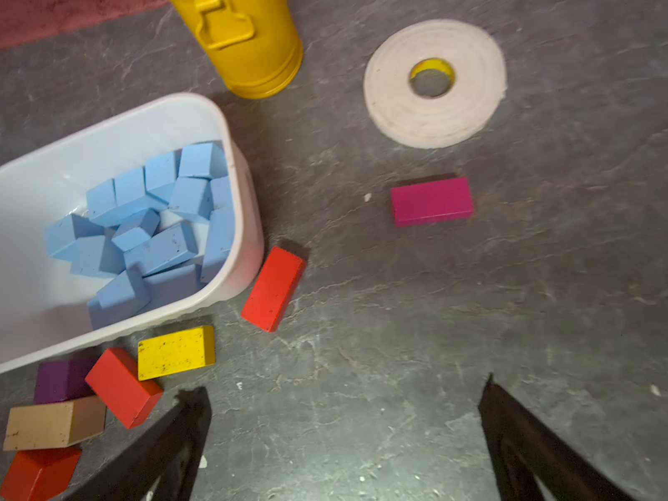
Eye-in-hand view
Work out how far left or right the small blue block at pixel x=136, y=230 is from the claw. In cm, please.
18.3 centimeters to the left
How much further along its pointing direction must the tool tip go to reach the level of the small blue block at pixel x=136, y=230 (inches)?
6.4 inches
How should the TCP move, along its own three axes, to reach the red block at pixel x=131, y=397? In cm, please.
17.1 centimeters to the left, 11.5 centimeters down, 8.7 centimeters forward
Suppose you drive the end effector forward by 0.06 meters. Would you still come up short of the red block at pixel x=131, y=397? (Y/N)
Y
